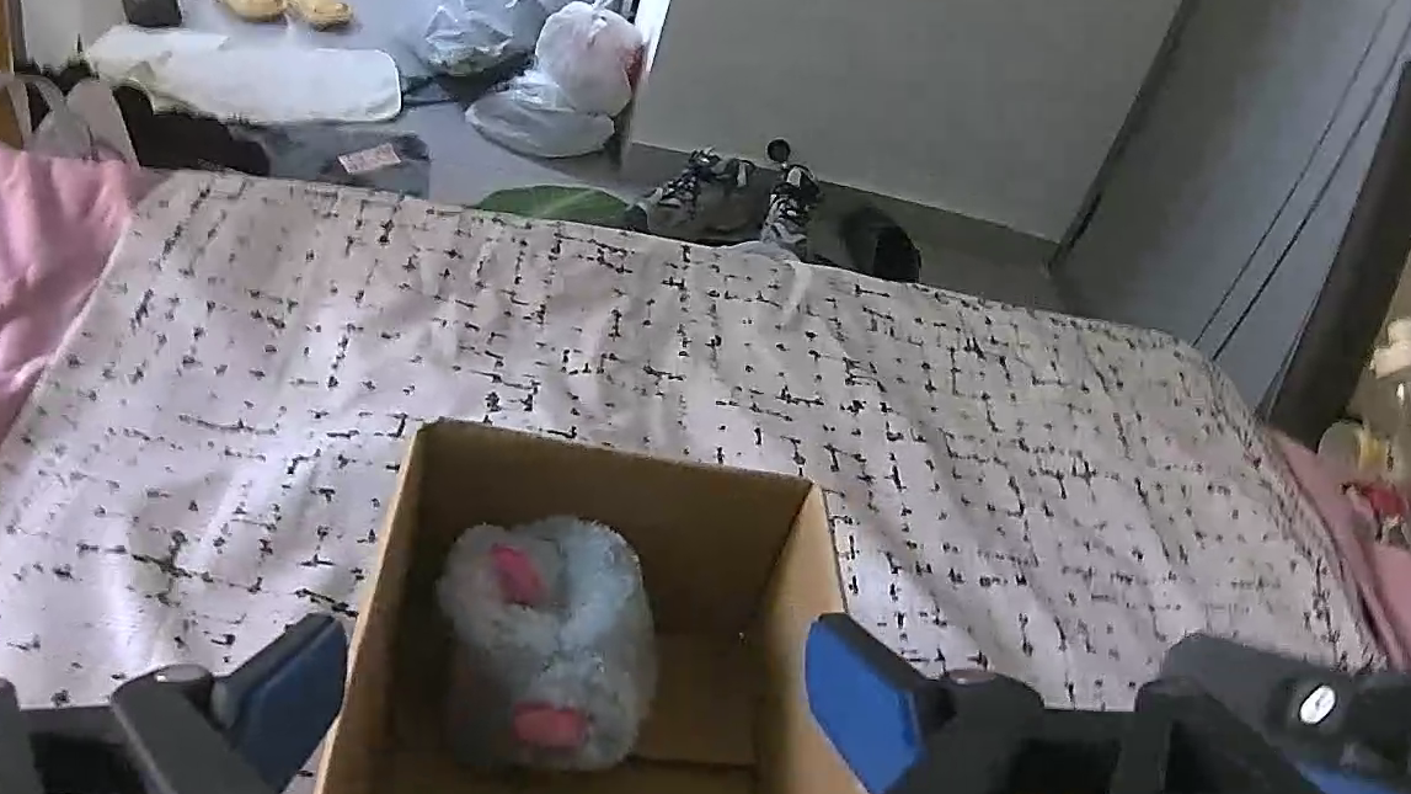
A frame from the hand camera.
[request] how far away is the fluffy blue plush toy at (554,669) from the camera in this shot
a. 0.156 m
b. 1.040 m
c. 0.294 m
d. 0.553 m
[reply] c
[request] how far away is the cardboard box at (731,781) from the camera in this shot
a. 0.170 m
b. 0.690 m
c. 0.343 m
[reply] c
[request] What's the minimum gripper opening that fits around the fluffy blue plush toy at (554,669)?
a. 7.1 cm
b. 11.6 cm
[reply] a
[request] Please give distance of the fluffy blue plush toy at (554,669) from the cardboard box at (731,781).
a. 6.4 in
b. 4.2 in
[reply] b
